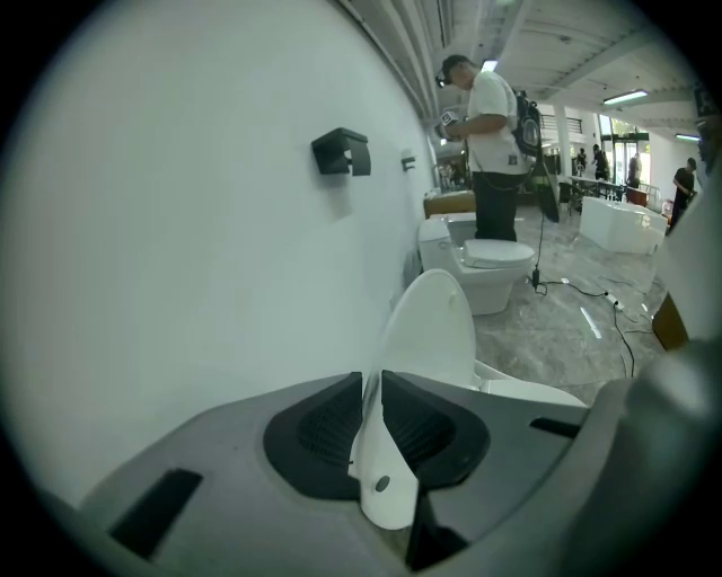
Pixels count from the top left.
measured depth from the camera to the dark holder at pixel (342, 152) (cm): 38.9
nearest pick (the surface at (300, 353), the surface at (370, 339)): surface at (300, 353)
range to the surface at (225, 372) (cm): 22.0
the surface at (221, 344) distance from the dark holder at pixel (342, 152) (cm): 51.9
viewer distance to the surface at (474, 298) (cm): 103.6
